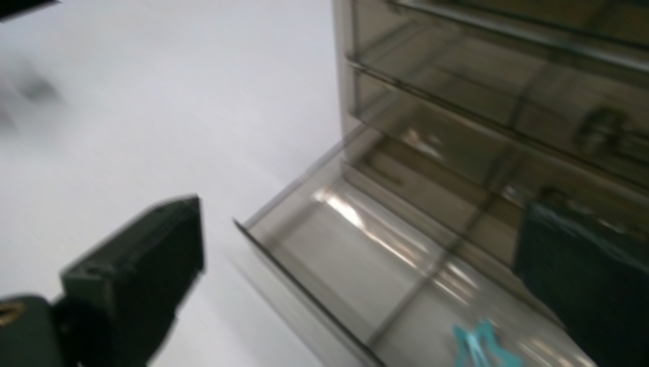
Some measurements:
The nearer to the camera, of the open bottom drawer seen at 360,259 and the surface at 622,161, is the surface at 622,161.
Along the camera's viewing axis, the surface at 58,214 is 20.9 centimetres out.
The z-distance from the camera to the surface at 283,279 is 16.5 centimetres.
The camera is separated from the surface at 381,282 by 16.0 centimetres.
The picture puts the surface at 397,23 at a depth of 12.6 centimetres.
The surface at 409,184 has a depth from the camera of 19.4 centimetres.
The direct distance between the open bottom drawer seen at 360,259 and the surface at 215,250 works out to 7.8 centimetres.
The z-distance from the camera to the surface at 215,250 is 17.9 centimetres.
